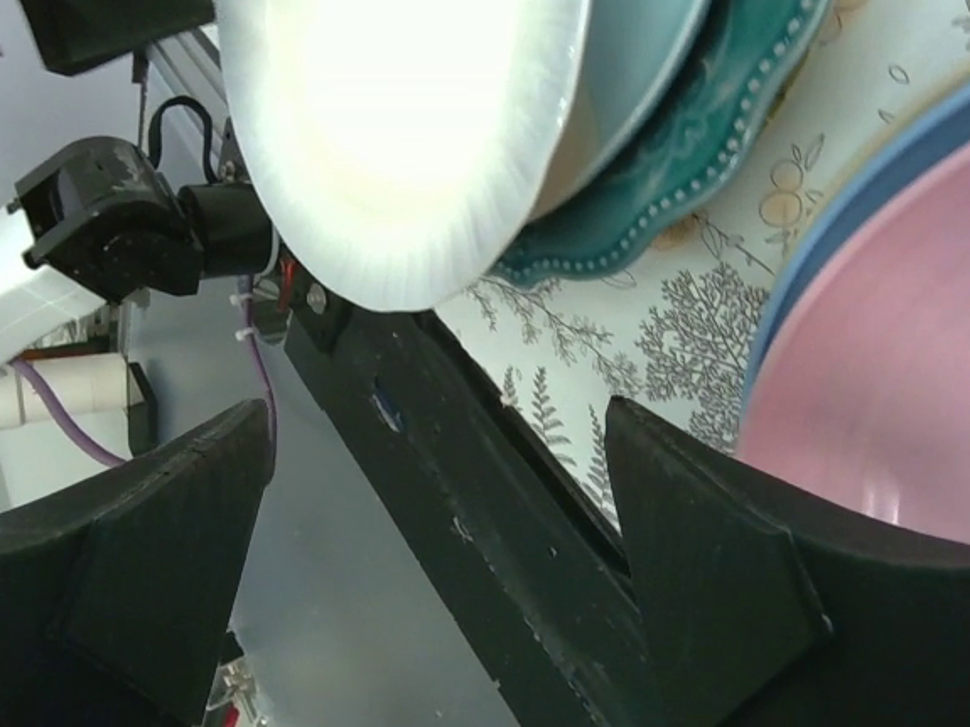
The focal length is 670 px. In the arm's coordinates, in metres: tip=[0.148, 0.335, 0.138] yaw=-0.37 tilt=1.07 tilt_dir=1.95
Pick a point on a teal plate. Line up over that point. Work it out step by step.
Teal plate: pixel (770, 5)
Going straight down, the gripper lands at: (720, 347)
Error right in the image ~ 0.034 m
Error up in the image ~ 0.092 m
Image right, in the arm's axes = (cos(yaw), sin(yaw)) = (cos(-0.37), sin(-0.37)) = (0.932, -0.362)
Image up, in the arm's axes = (-sin(yaw), cos(yaw)) = (0.362, 0.932)
Move = error right * image right + error up * image up = 0.034 * (0.932, -0.362) + 0.092 * (0.362, 0.932) = (0.065, 0.073) m
Target = tip + move = (0.148, 0.335) + (0.065, 0.073) = (0.213, 0.408) m
Distance to move = sqrt(0.065**2 + 0.073**2) = 0.098 m
Lined up to begin with (within 0.02 m)? 0.098 >= 0.02, so no
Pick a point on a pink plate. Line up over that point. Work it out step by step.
Pink plate: pixel (864, 414)
Going straight down, the gripper lands at: (720, 347)
Error right in the image ~ 0.059 m
Error up in the image ~ -0.002 m
Image right, in the arm's axes = (cos(yaw), sin(yaw)) = (cos(-0.37), sin(-0.37)) = (0.932, -0.362)
Image up, in the arm's axes = (-sin(yaw), cos(yaw)) = (0.362, 0.932)
Move = error right * image right + error up * image up = 0.059 * (0.932, -0.362) + (-0.002) * (0.362, 0.932) = (0.054, -0.023) m
Target = tip + move = (0.148, 0.335) + (0.054, -0.023) = (0.202, 0.312) m
Distance to move = sqrt(0.054**2 + (-0.023)**2) = 0.059 m
Lined up to begin with (within 0.02 m)? 0.059 >= 0.02, so no
